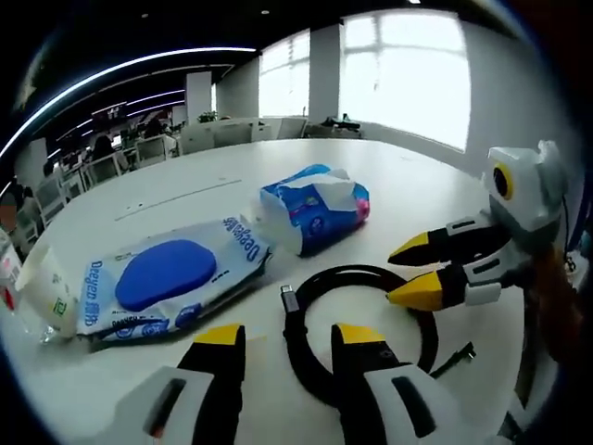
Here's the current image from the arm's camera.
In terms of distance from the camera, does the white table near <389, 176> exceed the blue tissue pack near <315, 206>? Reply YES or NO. YES
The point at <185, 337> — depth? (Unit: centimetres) 12.4
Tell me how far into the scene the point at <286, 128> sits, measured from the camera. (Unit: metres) 2.085
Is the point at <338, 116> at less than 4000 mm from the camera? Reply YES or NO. YES
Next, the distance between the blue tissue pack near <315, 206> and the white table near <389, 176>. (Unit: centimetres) 43.3
